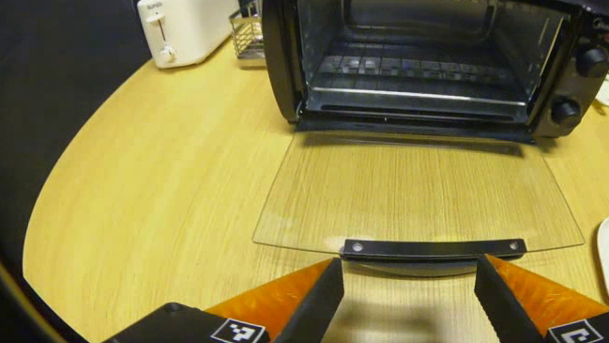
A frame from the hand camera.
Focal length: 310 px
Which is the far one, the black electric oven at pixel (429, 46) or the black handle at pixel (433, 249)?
the black electric oven
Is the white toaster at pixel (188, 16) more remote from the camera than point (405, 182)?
yep
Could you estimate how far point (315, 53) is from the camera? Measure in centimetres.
about 29.6 cm
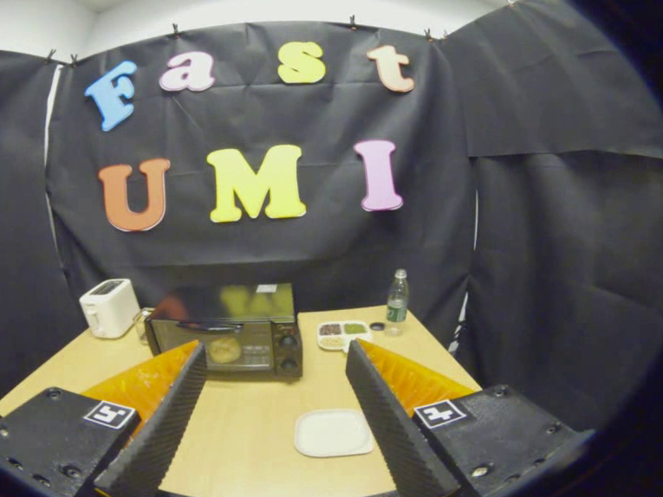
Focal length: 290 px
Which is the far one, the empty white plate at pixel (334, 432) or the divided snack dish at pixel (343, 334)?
the divided snack dish
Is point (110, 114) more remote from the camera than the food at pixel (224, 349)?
yep
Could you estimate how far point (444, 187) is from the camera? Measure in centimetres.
about 111.5 cm
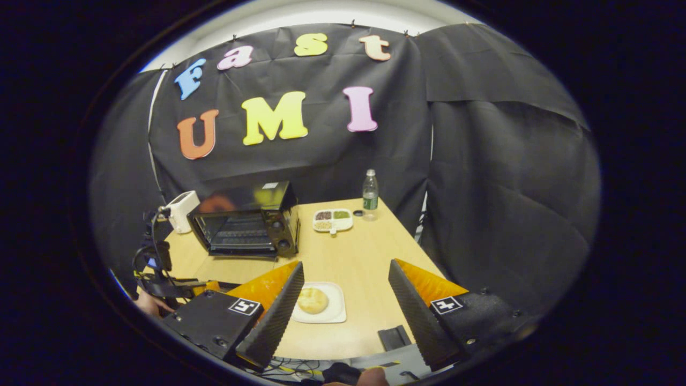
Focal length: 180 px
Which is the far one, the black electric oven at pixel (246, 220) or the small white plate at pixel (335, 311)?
the black electric oven
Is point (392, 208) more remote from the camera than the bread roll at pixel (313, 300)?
yep
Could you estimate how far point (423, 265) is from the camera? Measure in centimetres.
about 42.8 cm
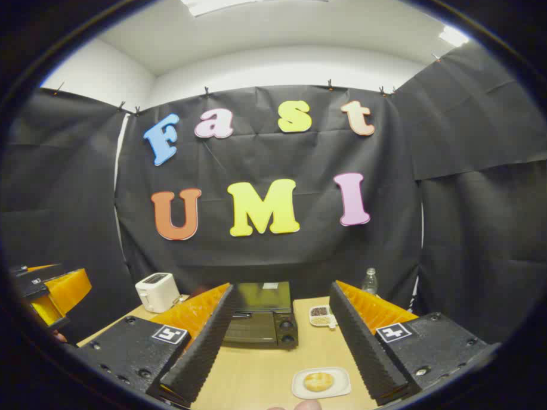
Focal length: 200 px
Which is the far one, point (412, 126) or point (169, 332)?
point (412, 126)
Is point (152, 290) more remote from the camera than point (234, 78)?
nope
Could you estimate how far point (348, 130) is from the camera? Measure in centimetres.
about 101.9 cm
